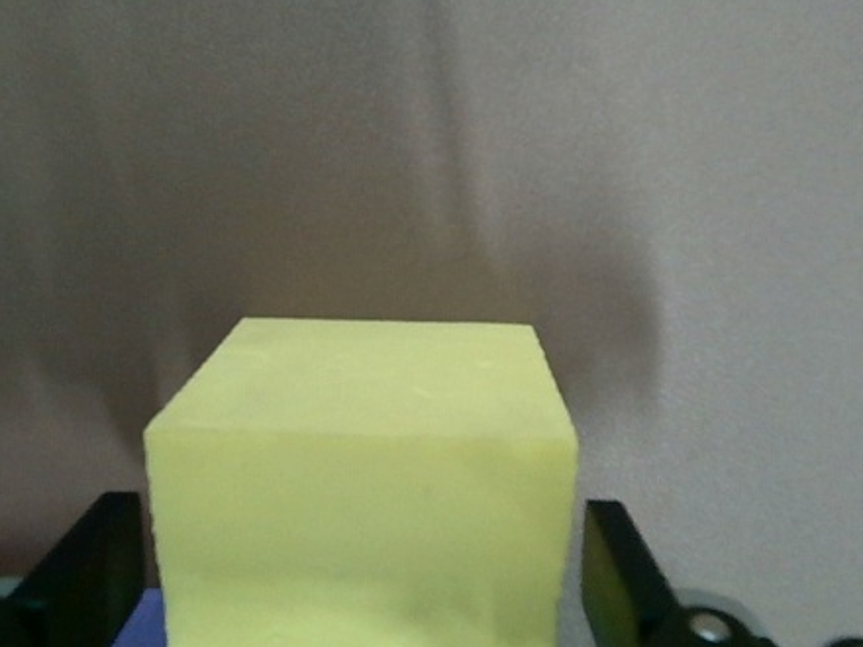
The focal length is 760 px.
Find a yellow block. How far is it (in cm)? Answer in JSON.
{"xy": [363, 479], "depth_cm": 11.0}
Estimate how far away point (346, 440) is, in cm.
10.9
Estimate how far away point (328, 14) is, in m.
0.156
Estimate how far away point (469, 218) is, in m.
0.162
